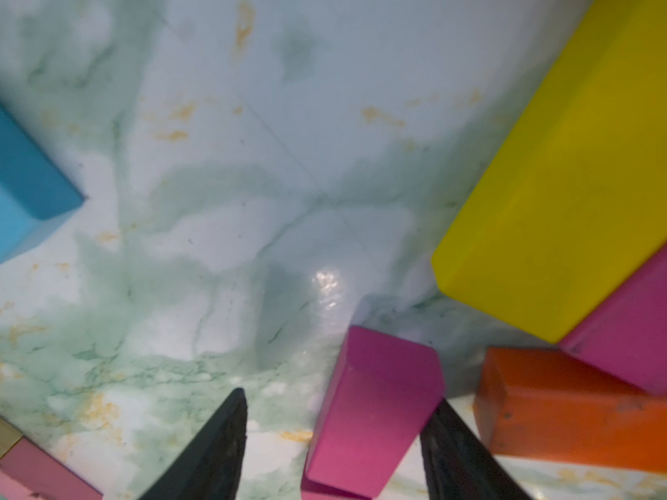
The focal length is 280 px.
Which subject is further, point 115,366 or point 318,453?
point 115,366

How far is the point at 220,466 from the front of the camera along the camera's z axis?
0.071 m

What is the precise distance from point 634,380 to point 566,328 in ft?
0.073

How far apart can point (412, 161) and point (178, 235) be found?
0.069 m

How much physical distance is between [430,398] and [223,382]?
77 millimetres

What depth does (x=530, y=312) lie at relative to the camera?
64 millimetres

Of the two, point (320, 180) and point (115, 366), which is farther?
point (115, 366)

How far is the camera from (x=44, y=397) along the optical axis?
0.130 m

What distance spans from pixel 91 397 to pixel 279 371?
0.317ft

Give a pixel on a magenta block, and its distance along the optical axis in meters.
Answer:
[377,406], 0.080 meters

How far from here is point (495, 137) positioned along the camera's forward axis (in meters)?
0.063

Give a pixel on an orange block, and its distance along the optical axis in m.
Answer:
[585,416], 0.076 m

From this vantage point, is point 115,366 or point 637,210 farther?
point 115,366

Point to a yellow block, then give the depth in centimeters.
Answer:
(576, 186), 5.2 centimeters

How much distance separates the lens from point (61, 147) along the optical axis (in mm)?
74

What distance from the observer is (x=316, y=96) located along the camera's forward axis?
0.207ft

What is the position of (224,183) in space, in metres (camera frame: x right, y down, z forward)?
(-0.030, -0.017, 0.074)

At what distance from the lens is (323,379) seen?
0.102m

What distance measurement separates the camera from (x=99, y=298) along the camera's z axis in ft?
0.319

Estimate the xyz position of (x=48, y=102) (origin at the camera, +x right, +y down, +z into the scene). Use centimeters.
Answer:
(-7.4, -3.6, 6.9)
